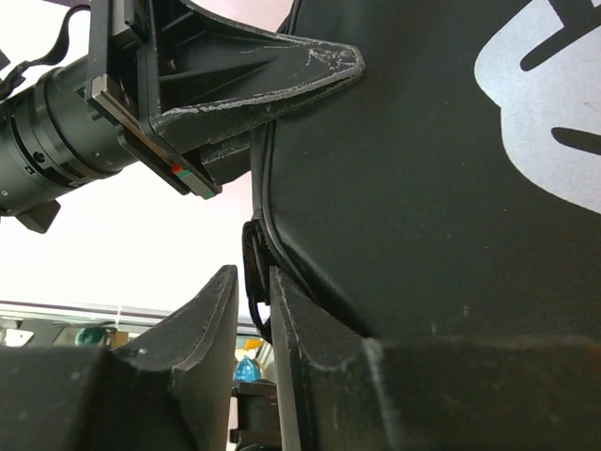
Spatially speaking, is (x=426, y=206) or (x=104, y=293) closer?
(x=426, y=206)

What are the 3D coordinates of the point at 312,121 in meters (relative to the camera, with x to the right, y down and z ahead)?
(0.004, -0.038, 0.149)

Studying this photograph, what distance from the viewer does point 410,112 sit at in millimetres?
135

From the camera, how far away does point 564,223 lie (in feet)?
0.353

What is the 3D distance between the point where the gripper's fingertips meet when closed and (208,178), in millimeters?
55

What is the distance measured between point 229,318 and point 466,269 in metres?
0.064

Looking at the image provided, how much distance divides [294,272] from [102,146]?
0.369 ft

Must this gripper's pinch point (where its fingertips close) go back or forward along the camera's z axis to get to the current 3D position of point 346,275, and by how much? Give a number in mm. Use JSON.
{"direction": "back", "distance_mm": 23}

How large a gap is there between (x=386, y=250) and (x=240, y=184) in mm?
498

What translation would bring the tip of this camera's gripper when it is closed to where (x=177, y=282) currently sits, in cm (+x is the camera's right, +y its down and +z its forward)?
(-21.0, 8.9, 58.8)

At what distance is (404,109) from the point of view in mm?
137

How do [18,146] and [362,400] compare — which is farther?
[18,146]

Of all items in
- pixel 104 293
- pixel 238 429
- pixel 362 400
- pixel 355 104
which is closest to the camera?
pixel 362 400

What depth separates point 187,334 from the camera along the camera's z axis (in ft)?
0.261

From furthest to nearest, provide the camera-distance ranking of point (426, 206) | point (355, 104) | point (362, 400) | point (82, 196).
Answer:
point (82, 196), point (355, 104), point (426, 206), point (362, 400)

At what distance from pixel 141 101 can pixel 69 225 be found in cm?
55.8

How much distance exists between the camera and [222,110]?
0.478 ft

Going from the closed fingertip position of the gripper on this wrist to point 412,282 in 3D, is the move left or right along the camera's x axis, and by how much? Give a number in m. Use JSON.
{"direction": "right", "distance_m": 0.053}

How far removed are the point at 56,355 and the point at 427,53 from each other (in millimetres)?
145

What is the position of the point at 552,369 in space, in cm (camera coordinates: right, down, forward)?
(2.0, 1.2, 3.5)

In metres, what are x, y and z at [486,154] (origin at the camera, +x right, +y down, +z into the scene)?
(0.053, -0.021, 0.122)

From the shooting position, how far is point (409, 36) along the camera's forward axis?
5.80 inches

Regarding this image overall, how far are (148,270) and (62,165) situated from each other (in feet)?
1.829

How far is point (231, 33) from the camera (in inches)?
6.66

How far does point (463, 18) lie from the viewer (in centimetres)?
14.2

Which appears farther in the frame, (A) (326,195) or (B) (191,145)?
(B) (191,145)

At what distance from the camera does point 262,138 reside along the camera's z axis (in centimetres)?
15.5
